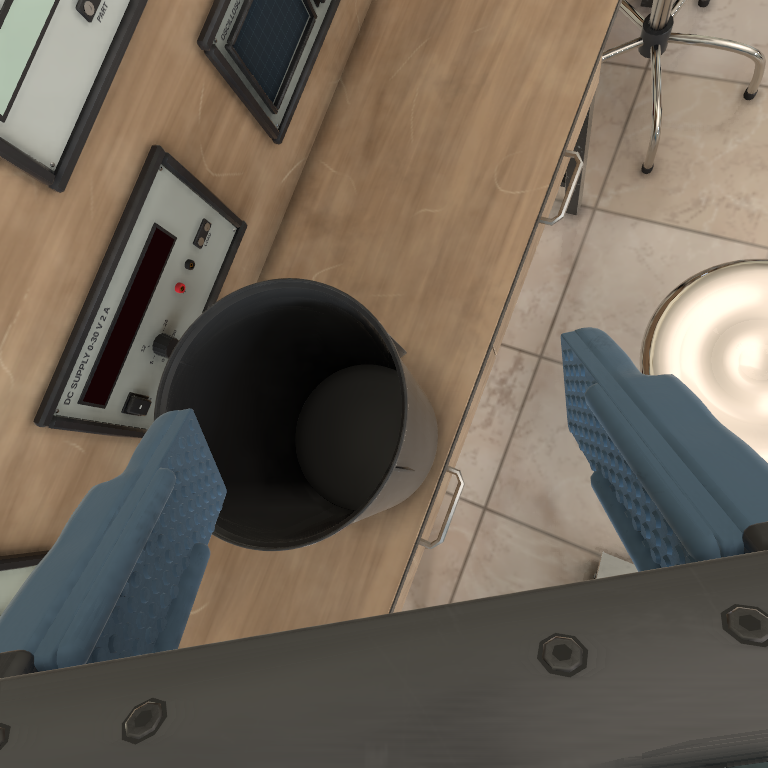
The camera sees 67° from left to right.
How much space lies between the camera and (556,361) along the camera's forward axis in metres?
1.457

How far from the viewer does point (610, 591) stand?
0.203 feet

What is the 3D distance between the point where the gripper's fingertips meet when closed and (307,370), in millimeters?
593

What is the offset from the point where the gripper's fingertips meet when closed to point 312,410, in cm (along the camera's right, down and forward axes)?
(-9.6, 2.7, 62.9)

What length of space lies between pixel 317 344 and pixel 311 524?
20.9cm

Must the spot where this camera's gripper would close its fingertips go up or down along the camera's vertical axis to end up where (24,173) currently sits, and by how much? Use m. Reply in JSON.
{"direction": "up", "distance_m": 0.184}

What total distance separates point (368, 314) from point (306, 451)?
0.324 meters

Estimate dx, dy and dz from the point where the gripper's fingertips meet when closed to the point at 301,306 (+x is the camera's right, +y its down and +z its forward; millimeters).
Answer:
(-82, -86, 423)

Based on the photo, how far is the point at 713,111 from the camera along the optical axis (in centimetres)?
146.3

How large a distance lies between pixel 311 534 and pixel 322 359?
0.875 ft

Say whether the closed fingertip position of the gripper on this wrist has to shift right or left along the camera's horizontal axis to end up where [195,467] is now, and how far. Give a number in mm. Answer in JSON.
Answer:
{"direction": "left", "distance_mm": 46}

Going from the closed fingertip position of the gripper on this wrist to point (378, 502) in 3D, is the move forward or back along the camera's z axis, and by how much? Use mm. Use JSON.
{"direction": "forward", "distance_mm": 377}

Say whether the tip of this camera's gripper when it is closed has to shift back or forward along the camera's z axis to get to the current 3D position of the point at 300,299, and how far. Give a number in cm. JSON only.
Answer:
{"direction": "forward", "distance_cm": 40.5}

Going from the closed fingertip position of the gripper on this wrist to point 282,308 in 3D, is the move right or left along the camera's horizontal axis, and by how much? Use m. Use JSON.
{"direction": "left", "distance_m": 0.101}

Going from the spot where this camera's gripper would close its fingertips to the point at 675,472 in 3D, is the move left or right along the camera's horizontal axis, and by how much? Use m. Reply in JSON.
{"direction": "right", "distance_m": 0.046}

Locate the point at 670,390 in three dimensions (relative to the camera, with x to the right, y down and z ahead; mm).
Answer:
(54, 1, 109)

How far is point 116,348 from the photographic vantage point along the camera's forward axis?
626 millimetres

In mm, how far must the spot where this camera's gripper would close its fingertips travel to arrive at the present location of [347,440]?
614

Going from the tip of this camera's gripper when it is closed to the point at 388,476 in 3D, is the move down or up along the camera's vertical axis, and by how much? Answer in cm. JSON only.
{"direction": "down", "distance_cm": 6.6}

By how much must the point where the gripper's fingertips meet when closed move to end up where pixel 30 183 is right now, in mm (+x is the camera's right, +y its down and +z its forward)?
(-299, -178, 337)
